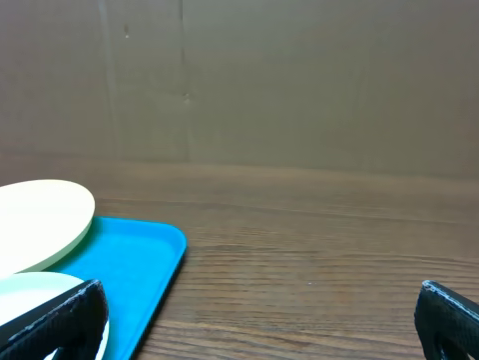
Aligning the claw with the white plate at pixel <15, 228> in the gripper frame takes 308 mm left and 152 mm down.
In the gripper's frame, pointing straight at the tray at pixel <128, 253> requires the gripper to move down.
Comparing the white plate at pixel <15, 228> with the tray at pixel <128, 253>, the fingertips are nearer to the tray.
